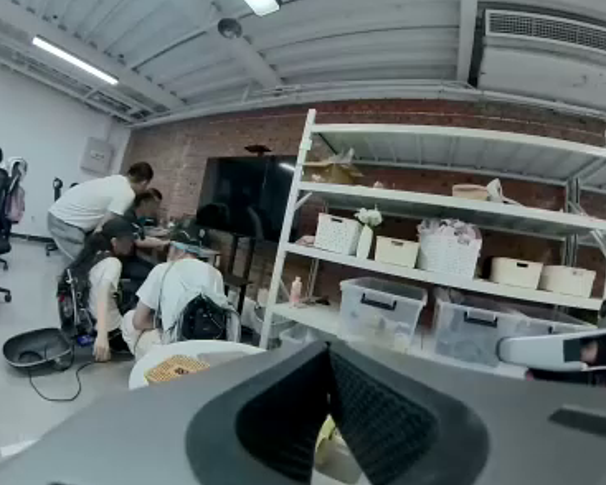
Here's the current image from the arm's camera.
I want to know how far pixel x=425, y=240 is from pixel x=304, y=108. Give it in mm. 1936 millimetres
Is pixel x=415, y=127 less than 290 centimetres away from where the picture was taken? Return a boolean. True
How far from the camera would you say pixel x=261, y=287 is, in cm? 248.8 centimetres
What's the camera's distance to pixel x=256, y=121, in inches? 107.7 inches
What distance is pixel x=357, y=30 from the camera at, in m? 1.688 metres
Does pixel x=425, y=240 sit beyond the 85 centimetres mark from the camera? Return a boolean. True
